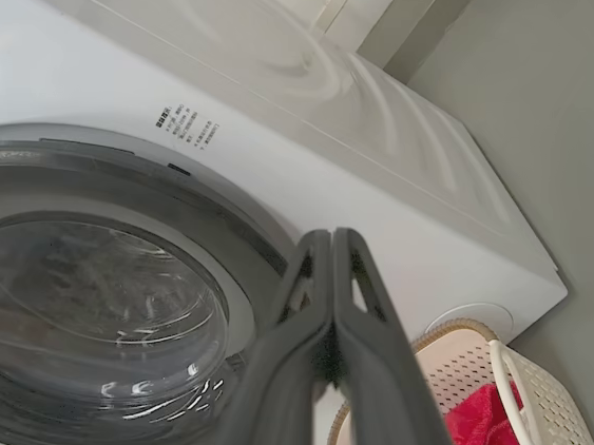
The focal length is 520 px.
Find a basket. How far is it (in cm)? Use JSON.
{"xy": [464, 358], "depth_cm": 59.9}
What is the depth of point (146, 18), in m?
0.480
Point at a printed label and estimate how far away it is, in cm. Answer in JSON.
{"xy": [183, 122], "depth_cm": 45.5}
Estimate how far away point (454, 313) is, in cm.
60.8
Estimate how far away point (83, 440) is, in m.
0.672
